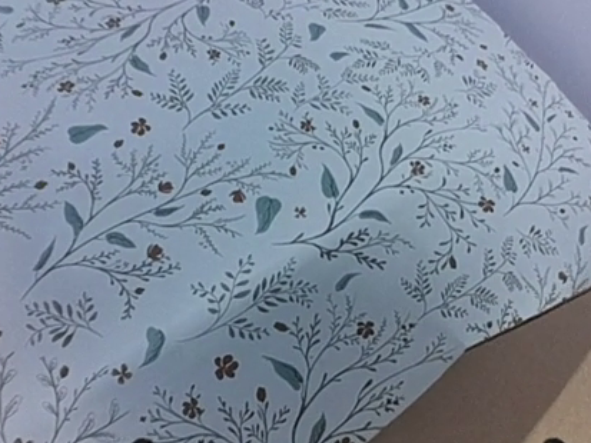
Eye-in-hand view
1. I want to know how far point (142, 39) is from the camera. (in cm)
42.3 cm.
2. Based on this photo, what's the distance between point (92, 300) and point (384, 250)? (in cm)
22.2 cm.
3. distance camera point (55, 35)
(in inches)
15.8 in.
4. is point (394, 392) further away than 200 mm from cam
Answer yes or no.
Yes.
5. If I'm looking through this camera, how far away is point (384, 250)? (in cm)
38.0 cm.
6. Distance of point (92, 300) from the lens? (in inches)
12.1 in.
